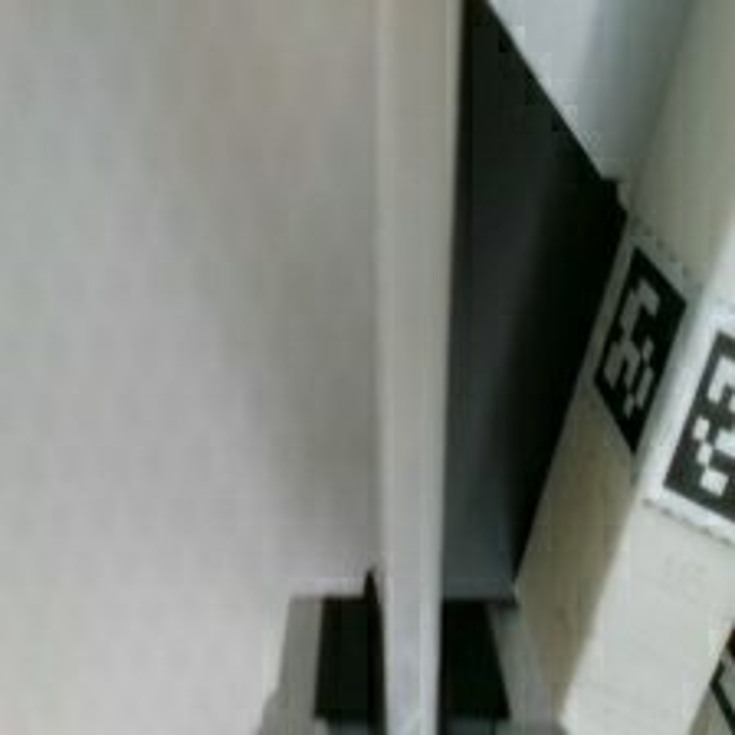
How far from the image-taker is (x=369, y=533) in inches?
5.19

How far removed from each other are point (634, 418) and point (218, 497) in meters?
0.10

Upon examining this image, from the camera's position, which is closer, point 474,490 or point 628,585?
point 628,585

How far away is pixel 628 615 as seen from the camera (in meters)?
0.11

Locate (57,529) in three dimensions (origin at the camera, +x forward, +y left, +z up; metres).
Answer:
(0.131, 0.079, -0.024)

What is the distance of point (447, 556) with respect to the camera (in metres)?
0.14

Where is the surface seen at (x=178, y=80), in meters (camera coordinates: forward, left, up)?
(0.107, 0.040, 0.033)

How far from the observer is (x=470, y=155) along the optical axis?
11.9cm

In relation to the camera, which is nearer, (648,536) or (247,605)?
(648,536)

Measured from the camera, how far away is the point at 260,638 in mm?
139

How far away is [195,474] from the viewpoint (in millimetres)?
128

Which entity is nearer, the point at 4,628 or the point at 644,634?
the point at 644,634

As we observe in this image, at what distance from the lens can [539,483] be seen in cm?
13.9

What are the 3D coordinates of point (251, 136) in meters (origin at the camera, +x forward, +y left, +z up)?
(0.110, 0.026, 0.027)

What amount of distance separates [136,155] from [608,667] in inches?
4.75

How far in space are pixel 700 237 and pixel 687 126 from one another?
17 mm

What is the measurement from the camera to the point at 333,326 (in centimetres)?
12.0

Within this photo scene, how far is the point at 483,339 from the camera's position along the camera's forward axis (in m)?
0.13

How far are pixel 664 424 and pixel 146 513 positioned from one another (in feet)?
0.39

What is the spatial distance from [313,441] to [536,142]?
65 millimetres
